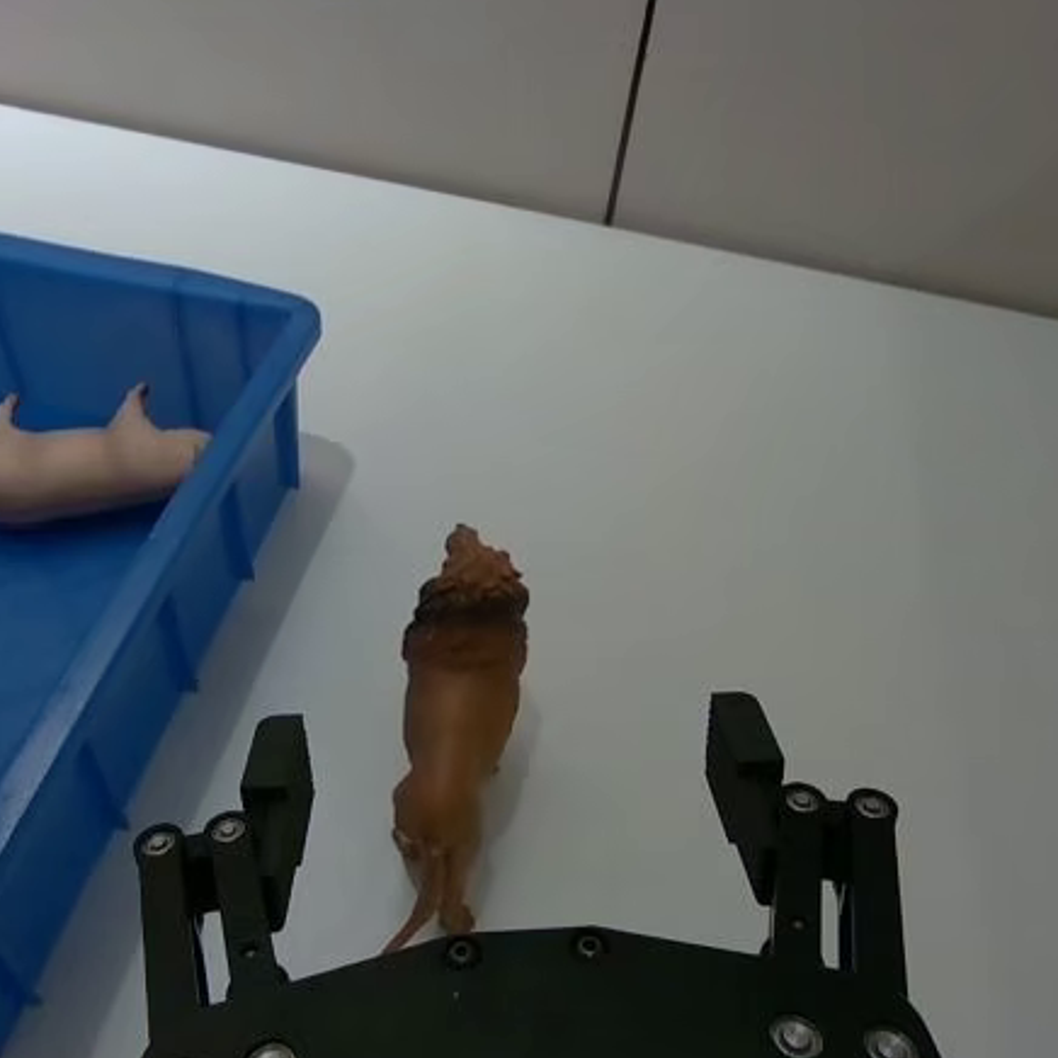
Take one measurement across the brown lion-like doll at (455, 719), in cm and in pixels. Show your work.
Actual size ≈ 9.8 cm
Endpoints: (431, 920), (479, 535)
Size in the image = √((479 - 431)² + (920 - 535)²) = 388 px
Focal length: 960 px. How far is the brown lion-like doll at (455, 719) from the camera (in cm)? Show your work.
Depth = focal length · actual size / size in the image = 960 · 9.8 / 388 = 24.2 cm
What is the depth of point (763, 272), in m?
0.51
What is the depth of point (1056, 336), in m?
0.49
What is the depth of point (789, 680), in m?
0.32
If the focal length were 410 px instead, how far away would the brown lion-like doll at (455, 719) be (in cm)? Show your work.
Depth = focal length · actual size / size in the image = 410 · 9.8 / 388 = 10.4 cm
